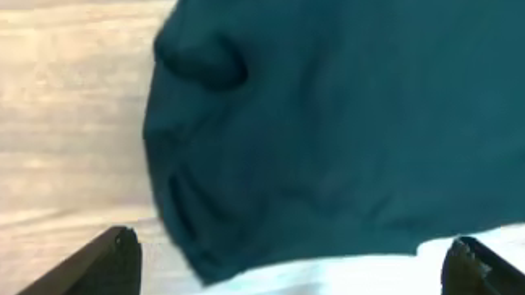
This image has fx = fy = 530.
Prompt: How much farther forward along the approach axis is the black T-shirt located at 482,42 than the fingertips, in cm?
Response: 28.9 centimeters

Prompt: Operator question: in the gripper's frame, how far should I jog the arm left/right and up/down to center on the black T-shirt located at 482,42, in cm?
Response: Right: 13.8 centimeters; down: 8.2 centimeters

